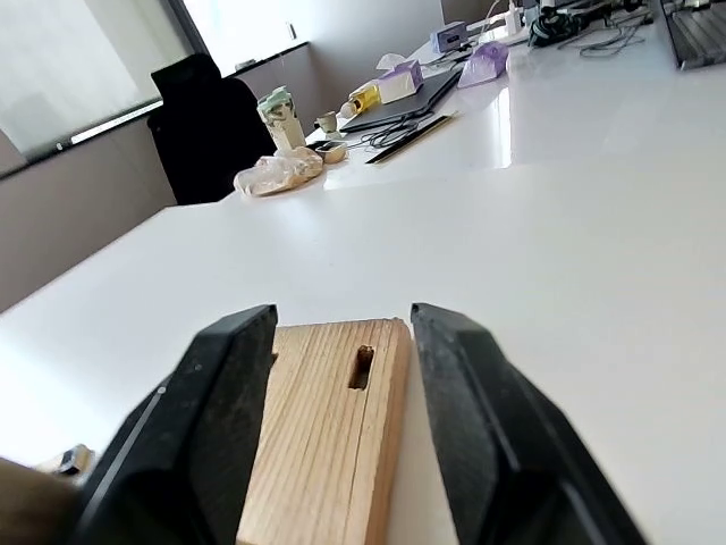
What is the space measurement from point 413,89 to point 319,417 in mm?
891

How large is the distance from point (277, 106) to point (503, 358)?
832 millimetres

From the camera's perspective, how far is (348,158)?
0.729 metres

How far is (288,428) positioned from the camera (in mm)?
198

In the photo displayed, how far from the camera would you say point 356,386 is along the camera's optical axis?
21.0cm

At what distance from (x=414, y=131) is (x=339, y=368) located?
628mm

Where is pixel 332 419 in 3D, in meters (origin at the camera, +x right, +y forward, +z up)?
(-0.013, 0.193, -0.071)

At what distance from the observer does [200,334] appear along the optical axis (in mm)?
74

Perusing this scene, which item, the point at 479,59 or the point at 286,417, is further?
the point at 479,59

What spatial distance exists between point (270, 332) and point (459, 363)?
55 mm

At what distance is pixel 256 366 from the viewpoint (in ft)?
0.279

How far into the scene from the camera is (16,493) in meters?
0.049

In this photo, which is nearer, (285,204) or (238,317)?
(238,317)

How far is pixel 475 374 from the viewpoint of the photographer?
64mm

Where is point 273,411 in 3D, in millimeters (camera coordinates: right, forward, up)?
(-50, 210, -73)

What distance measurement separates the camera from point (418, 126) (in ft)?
2.395

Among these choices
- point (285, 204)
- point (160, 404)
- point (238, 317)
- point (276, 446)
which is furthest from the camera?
point (285, 204)

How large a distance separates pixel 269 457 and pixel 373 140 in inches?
28.34

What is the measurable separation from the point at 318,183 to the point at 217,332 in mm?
637

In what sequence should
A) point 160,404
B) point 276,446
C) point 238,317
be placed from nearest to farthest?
point 160,404
point 238,317
point 276,446

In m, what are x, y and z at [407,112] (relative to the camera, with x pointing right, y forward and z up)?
(0.114, 0.775, 0.402)

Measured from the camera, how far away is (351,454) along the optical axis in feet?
0.573
